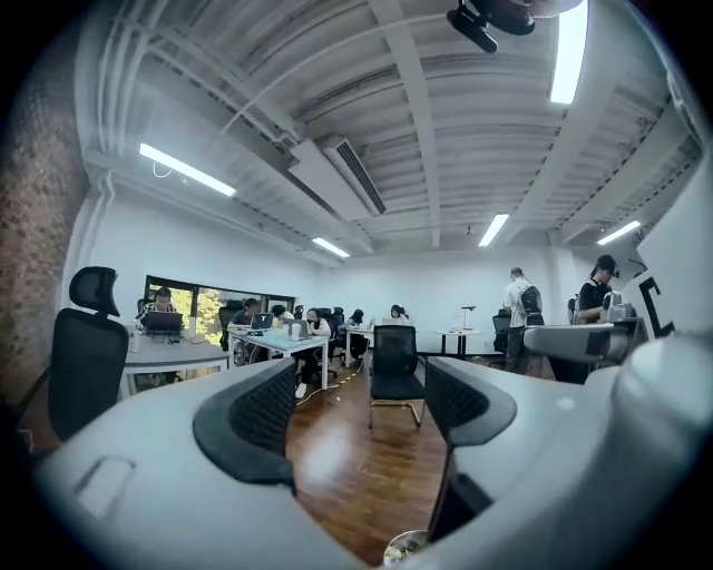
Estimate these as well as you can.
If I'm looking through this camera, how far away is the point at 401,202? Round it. ~2.6 m
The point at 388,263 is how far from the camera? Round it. ~4.3 m
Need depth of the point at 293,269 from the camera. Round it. ~4.2 m
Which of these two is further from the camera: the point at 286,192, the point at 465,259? the point at 465,259
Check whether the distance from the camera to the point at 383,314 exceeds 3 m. yes
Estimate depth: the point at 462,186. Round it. ~2.0 m
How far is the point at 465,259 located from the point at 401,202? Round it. ~2.2 m
